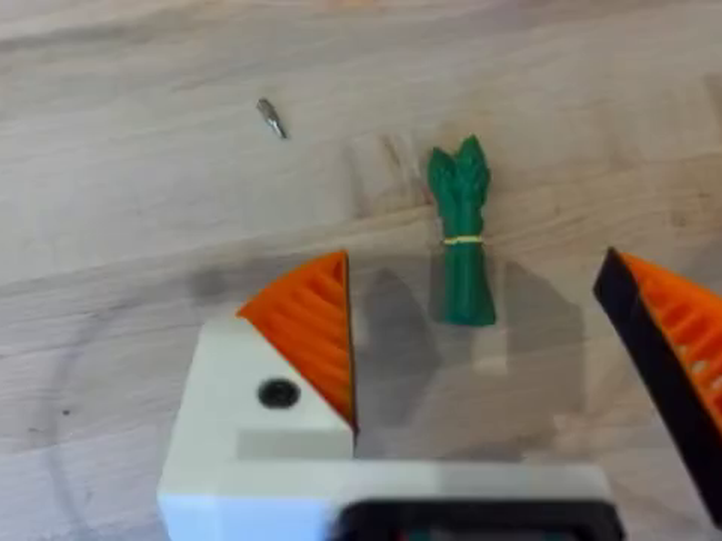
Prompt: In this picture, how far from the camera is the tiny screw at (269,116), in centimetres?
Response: 21.7 cm

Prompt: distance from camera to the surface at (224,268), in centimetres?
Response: 22.8 cm

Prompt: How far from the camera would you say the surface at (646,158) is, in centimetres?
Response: 24.1 cm

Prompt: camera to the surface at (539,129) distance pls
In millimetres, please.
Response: 233 mm

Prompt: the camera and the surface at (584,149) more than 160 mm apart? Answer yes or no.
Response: yes

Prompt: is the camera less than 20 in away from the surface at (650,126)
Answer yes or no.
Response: yes

